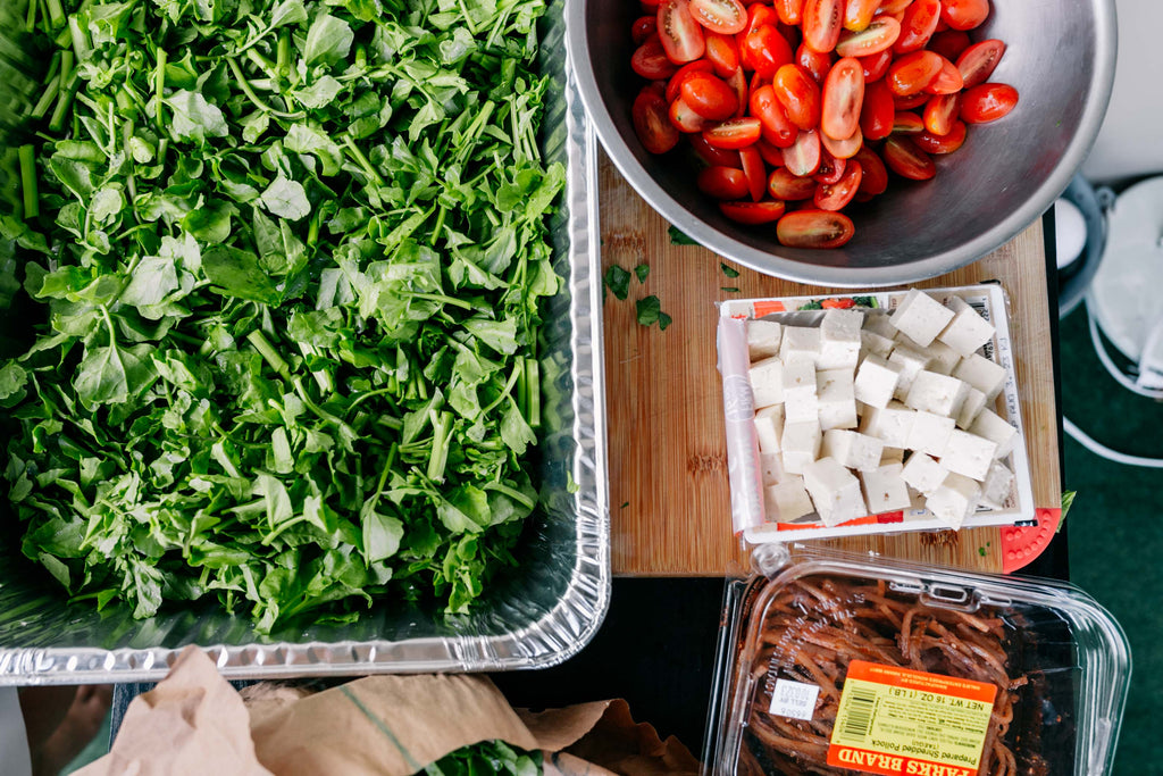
[request] In the real world, how wide is the tofu package?
Options: 3.1 centimeters | 1.5 centimeters | 13.5 centimeters | 6.5 centimeters
[reply] 13.5 centimeters
[request] Edge to edge, how wide is the red tomato seen at column 842, row 99?
[reply] 1.7 centimeters.
[request] What distance is there between the halved cherry tomato seen at column 814, row 230 and the wooden cutting board seen at column 693, row 412?
Options: 6.1 centimeters | 11.3 centimeters | 3.3 centimeters
[reply] 11.3 centimeters
[request] I'd like to know the width of the white tofu cube seen at column 834, row 491.
[reply] 2.1 centimeters.
[request] Measure the halved cherry tomato seen at column 814, row 230 for me, longest side.
Options: 2.3 centimeters | 3.3 centimeters | 1.5 centimeters
[reply] 3.3 centimeters
[request] Please report the distance between the lens and the red tomato seen at column 842, row 99.
Options: 42.1 centimeters | 73.8 centimeters | 24.0 centimeters
[reply] 42.1 centimeters
